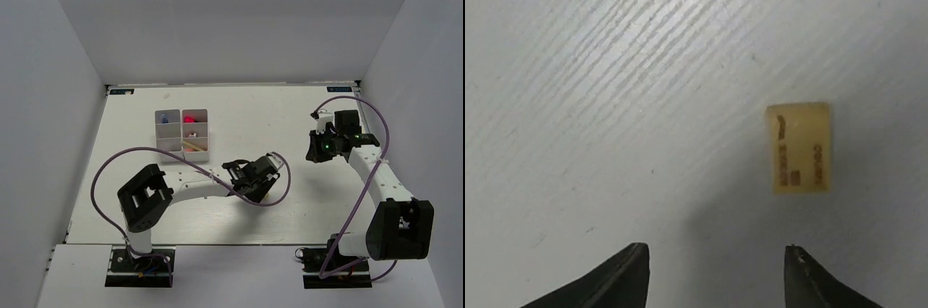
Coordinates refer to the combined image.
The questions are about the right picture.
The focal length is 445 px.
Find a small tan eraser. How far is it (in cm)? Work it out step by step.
Position in the image: (798, 148)
Opposite edges: (797, 102), (802, 193)
Apparent size = sqrt((802 - 797)^2 + (193 - 102)^2) = 91 px
Real size: about 3.4 cm
Depth = focal length * real size / apparent size = 445 * 3.4 / 91 = 16.6 cm
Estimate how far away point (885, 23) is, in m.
0.158
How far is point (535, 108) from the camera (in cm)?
17.6
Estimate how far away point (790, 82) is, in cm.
16.7
